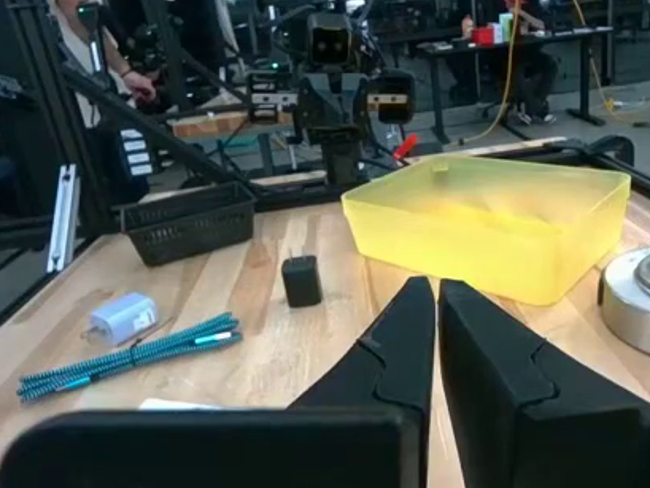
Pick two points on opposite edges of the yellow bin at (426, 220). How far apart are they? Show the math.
Physical size ≈ 27.5 cm
Edges: (345, 213), (615, 242)
Size in the image = √((615 − 345)² + (242 − 213)²) = 272 px
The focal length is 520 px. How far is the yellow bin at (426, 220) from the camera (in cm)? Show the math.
Distance = focal length × physical size / size in the image = 520 × 27.5 / 272 = 52.6 cm
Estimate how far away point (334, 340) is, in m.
0.43
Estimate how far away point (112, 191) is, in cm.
75.6
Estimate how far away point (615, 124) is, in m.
4.10
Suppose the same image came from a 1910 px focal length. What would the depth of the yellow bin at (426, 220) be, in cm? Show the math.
Distance = focal length × physical size / size in the image = 1910 × 27.5 / 272 = 193.1 cm
